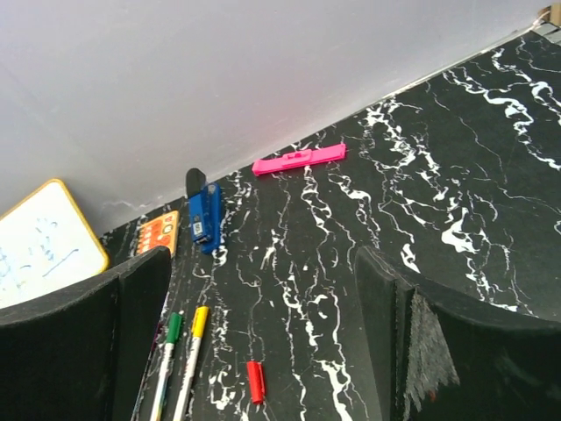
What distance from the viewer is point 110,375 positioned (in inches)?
3.62

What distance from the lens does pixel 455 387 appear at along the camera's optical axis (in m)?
0.07

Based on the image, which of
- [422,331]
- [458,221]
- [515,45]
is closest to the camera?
[422,331]

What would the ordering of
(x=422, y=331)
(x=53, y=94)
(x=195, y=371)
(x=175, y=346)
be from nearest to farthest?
(x=422, y=331) < (x=195, y=371) < (x=175, y=346) < (x=53, y=94)

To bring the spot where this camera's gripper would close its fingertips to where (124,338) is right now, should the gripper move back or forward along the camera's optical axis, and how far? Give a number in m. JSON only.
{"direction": "back", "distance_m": 0.048}

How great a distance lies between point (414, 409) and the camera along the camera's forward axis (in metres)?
0.09

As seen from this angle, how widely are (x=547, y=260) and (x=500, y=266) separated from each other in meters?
0.04

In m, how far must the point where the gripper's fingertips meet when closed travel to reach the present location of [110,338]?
0.07

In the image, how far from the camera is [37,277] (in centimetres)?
59.6

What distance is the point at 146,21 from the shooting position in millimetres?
475

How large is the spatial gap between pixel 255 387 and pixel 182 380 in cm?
10.8

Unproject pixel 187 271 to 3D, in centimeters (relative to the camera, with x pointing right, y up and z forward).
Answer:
(-14.2, -8.7, 52.2)

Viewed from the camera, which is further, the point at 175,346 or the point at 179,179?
the point at 179,179

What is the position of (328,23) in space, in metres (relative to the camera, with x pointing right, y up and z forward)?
(0.068, 0.275, 0.495)

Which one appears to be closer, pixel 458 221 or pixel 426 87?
pixel 458 221

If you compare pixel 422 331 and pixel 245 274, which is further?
pixel 245 274

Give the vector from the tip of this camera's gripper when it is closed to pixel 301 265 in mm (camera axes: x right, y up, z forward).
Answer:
(34, -48, 282)

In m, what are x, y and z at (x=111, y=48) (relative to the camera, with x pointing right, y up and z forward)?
(-0.246, 0.240, 0.496)

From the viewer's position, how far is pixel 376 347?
0.389 ft

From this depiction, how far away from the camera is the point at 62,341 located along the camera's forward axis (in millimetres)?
72

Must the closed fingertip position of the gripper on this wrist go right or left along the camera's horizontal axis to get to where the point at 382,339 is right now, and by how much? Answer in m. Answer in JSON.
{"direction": "right", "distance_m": 0.041}

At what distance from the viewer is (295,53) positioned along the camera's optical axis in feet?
1.71

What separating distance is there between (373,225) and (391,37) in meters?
0.30

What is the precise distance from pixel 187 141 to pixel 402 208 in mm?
388

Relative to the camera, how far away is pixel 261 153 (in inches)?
24.59

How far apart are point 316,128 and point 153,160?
0.985ft

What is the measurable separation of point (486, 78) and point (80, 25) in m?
0.57
